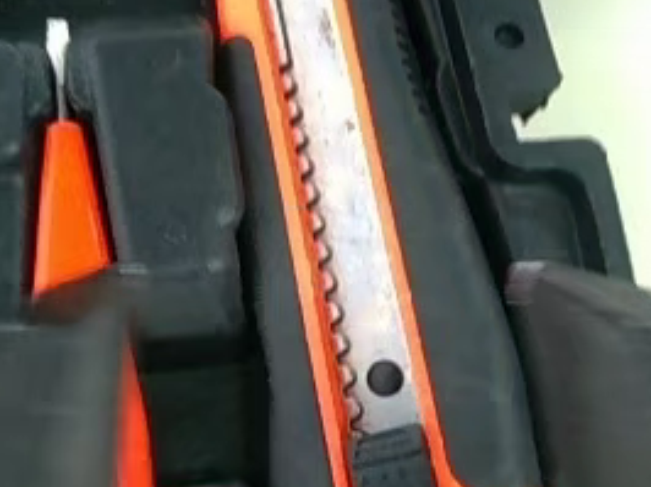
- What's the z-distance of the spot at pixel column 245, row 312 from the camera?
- 0.147 m.
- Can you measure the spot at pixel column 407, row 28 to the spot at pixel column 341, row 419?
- 0.065 m.
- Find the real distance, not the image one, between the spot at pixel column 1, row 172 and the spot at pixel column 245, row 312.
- 0.043 m.
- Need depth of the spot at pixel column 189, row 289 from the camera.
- 0.141 m.
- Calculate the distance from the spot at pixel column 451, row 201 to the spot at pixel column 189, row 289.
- 0.042 m.
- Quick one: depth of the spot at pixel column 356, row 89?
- 0.154 m.
